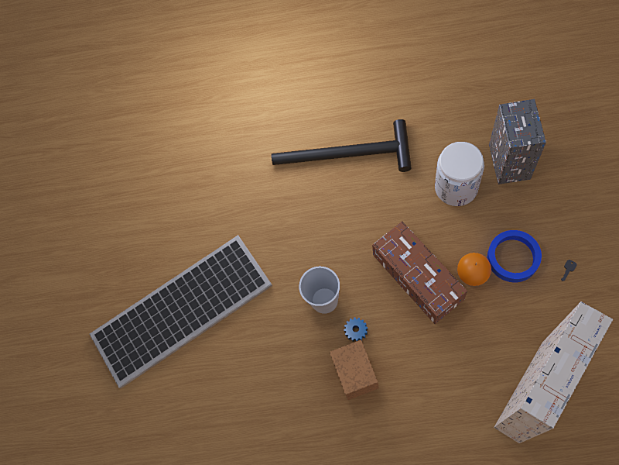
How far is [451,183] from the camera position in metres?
1.360

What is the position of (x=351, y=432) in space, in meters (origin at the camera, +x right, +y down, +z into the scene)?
(0.078, 0.369, 1.328)

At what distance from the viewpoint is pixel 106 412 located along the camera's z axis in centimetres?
139.2

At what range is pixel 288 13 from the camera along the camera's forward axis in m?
1.668

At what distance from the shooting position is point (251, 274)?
1.438m

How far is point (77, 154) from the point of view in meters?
1.600

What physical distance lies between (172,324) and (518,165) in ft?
2.452

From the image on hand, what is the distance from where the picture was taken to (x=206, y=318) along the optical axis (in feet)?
4.651

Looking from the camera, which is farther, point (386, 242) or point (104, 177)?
point (104, 177)

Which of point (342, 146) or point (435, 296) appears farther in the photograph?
point (342, 146)

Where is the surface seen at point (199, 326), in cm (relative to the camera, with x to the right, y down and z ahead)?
(-21.8, 18.5, 141.3)

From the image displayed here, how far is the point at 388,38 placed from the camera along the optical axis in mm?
1613

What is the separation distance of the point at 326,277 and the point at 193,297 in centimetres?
27.4

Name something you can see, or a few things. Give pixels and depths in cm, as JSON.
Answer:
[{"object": "hammer", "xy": [355, 150], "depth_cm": 150.0}, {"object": "box", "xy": [516, 141], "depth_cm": 131.2}, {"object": "jar", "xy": [459, 173], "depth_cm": 134.5}]

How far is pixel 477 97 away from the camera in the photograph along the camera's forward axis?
60.52 inches

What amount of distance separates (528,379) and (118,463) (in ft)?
2.518

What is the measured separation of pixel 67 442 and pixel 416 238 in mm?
778

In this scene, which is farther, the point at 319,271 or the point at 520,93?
the point at 520,93
